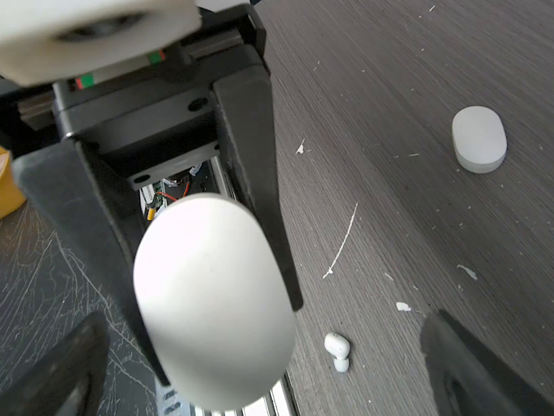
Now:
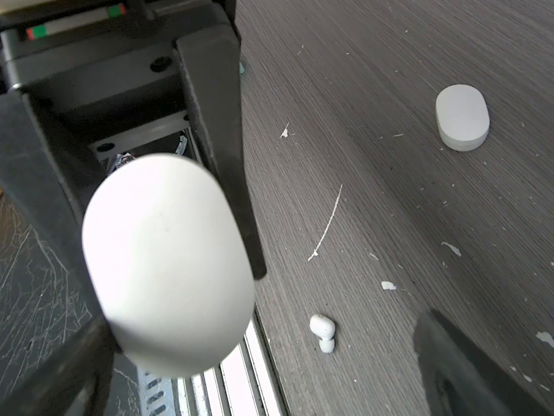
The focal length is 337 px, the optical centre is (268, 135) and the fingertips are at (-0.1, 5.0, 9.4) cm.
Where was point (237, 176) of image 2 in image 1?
[274, 212]
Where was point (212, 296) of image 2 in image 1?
[256, 332]
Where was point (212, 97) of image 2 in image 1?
[247, 136]
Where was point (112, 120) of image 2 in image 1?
[148, 153]
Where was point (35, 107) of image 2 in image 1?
[86, 153]
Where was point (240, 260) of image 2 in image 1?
[280, 295]
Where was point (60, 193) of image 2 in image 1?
[111, 235]
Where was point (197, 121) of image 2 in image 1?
[234, 159]
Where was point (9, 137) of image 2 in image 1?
[64, 183]
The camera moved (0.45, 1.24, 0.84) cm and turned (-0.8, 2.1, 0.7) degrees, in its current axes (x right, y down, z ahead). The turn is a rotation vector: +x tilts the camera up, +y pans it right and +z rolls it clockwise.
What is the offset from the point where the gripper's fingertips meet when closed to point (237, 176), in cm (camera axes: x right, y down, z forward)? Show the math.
Match in image 1: (274, 212)
Lens distortion: small
With the camera's turn undone = (274, 212) rotated by (0.8, -2.1, -0.7) degrees = (263, 207)
Disparity in y = 207 − 176 = 31 px
Pixels from centre = 207 − 135 = 72 px
Depth = (focal length × move down − pixels from centre × move ahead) / disparity = (337 × 1.24 − 72 × 0.84) / 31 = (417.88 − 60.48) / 31 = 357.4 / 31 = 11.5 cm
Right of the camera = (x − centre x) × depth / focal length = (237 − 268) × 11.5 / 337 = -1.1 cm
Down from the camera = (y − centre y) × depth / focal length = (176 − 135) × 11.5 / 337 = 1.4 cm
From the fingertips = (right, down, depth) − fingertips = (-1.1, 1.4, 11.5) − (-0.1, 5.0, 9.4) = (-1.0, -3.6, 2.1) cm
Between the fingers? no
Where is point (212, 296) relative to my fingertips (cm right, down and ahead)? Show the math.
Match in image 1: (256, 332)
Lens distortion: small, but non-square pixels can throw off triangulation
Depth ≈ 9.2 cm
Right of the camera ≈ -1.5 cm
Down from the camera ≈ 4.1 cm
From the fingertips = (right, down, depth) − fingertips = (-1.5, 4.1, 9.2) − (-0.1, 5.0, 9.4) = (-1.4, -0.9, -0.2) cm
Between the fingers? yes
